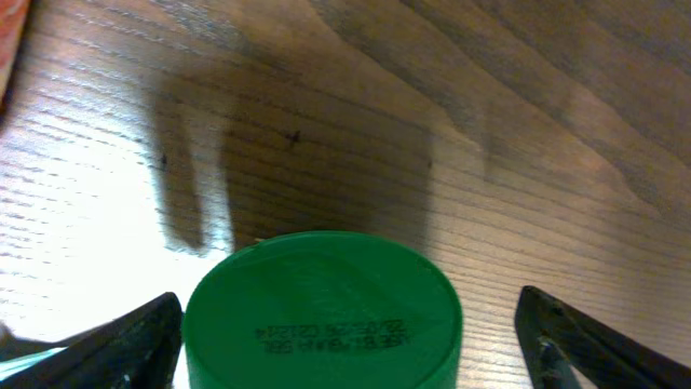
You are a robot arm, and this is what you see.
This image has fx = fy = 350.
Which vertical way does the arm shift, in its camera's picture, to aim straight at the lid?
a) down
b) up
b) up
